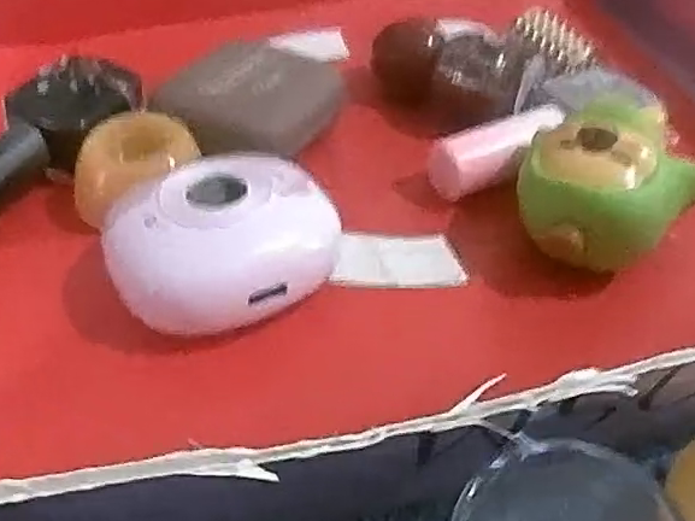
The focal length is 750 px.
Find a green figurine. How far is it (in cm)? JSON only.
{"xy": [604, 185], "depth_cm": 16.6}
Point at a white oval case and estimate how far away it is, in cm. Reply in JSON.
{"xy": [221, 245], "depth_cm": 14.8}
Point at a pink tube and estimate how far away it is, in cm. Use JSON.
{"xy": [483, 154], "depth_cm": 19.6}
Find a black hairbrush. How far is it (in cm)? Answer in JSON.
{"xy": [31, 146], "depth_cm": 18.1}
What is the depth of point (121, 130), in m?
0.182
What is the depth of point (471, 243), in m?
0.192
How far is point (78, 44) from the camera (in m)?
0.244
